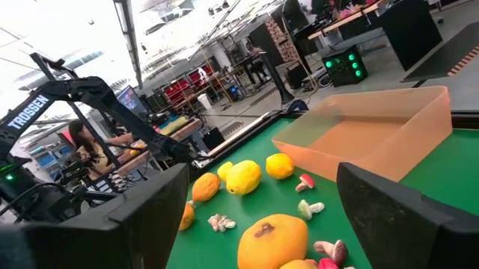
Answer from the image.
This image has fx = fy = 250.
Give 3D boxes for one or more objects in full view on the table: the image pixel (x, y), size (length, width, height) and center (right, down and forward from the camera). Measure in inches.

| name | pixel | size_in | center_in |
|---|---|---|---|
| brown toy mushroom | [338, 252] | [1.2, 0.8, 0.9] | [4.2, 5.3, 10.8] |

